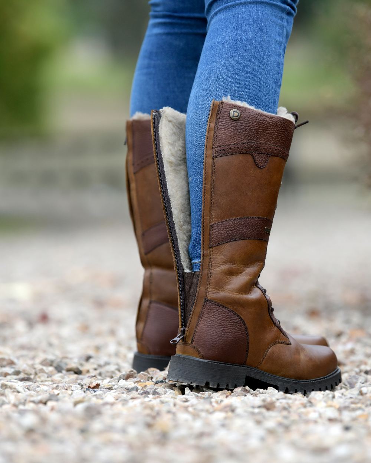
Prompt: Give an estimate of the distance between the boot shaft seen at (228, 233) and the black rubber sole seen at (241, 376). In centimetres, please. Just the number.
Response: 22

Prompt: Give an estimate of the distance between the boot zipper seen at (172, 240) and the point at (263, 38). In centimetres, please. Just the number.
Response: 33

Prompt: Give an estimate of the distance between the point at (208, 285) and the point at (183, 177). In centimetres, please. Just the number.
Response: 18

Prompt: The black rubber sole seen at (241, 376) is less than 80 centimetres from camera, true? (Y/N)
Response: N.

Prompt: Depth of the boot shaft seen at (228, 233) from the viewer, in centimetres? Just the number.
Response: 138

Prompt: how far away is the point at (208, 285) from the camera in this shot
In centimetres, please. Just the number.
Response: 138

